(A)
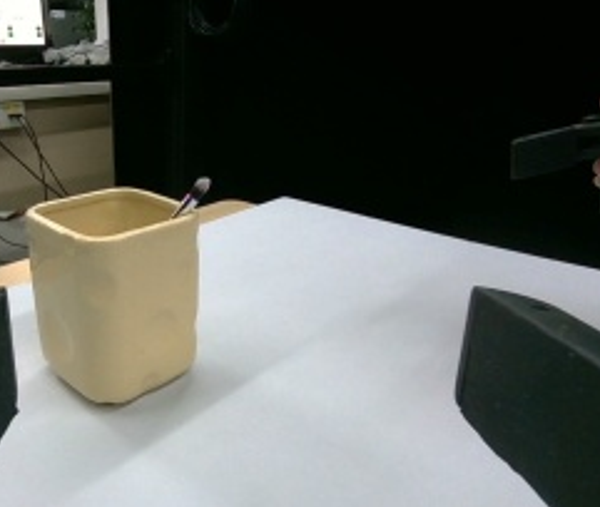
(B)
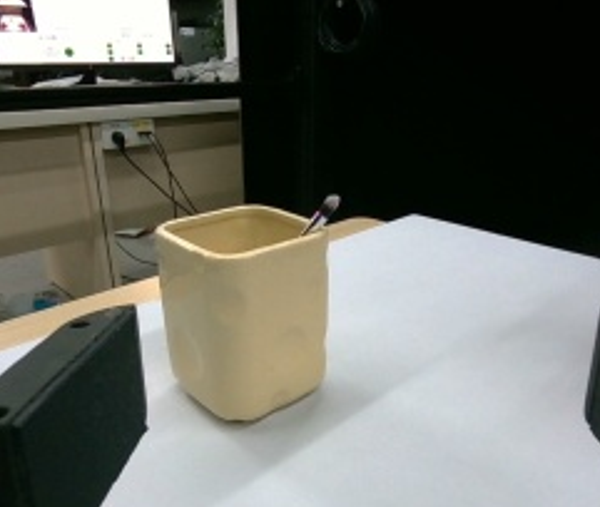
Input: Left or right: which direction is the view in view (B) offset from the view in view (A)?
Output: left
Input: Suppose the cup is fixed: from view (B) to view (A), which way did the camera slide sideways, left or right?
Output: right
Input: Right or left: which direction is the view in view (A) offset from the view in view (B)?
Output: right
